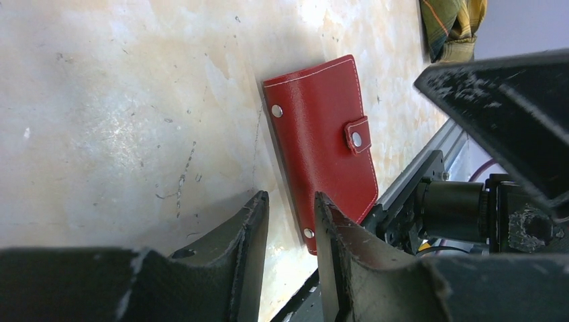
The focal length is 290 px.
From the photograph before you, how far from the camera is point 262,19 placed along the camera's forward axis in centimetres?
15.2

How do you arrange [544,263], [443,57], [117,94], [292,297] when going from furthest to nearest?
1. [443,57]
2. [292,297]
3. [117,94]
4. [544,263]

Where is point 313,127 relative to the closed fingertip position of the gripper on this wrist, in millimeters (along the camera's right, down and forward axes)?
(12, -37, 1)

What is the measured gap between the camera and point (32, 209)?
0.276 ft

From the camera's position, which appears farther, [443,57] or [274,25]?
[443,57]

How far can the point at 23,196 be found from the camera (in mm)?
82

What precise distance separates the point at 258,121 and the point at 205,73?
3.6cm

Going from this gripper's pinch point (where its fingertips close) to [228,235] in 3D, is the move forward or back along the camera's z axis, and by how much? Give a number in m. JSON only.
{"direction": "back", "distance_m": 0.061}

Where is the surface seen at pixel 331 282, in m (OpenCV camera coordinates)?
(0.013, 0.037, 0.087)

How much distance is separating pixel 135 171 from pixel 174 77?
40mm

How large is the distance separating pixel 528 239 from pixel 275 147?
0.732 feet

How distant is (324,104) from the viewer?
15.4 cm

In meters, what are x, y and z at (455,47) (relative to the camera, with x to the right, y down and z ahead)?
(0.201, -0.138, 0.347)

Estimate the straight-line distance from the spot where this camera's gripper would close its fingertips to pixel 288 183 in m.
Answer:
0.022

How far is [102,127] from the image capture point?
0.319 ft

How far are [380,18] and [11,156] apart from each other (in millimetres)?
271

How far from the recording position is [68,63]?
9.0cm

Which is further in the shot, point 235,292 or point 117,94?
point 117,94

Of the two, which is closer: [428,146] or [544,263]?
[544,263]

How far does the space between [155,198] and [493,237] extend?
0.287 metres

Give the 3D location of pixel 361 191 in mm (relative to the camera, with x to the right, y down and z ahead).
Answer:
(48, 20, 190)

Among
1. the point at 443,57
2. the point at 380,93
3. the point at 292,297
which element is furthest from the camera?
the point at 443,57

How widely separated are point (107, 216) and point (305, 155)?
9.1 cm

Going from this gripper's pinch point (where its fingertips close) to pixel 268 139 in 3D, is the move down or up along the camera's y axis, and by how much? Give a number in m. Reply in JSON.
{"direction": "up", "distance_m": 0.031}

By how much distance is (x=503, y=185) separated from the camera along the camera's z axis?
0.249m

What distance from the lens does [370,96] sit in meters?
0.247

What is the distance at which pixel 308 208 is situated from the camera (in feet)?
0.534
